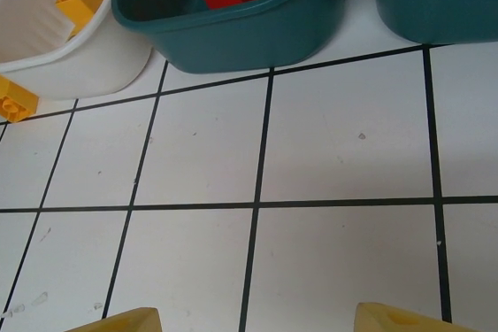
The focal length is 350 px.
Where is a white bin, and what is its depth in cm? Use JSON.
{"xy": [23, 45], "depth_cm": 34.4}
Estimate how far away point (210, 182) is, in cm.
23.6
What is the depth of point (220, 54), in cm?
23.7
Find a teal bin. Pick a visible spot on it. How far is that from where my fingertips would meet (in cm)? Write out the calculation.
Where the fingertips would meet: pixel (256, 324), depth ≈ 9.3 cm
Teal bin: pixel (275, 30), depth ≈ 20.7 cm
Ahead = object depth - fingertip depth = 20.7 - 9.3 = 11.4 cm
Right of the fingertips ≈ 1.4 cm
Down from the fingertips ≈ -13.3 cm
Total distance = √(ahead² + right² + down²) = √(11.4² + 1.4² + (-13.3)²) = 17.6 cm
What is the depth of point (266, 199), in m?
0.21
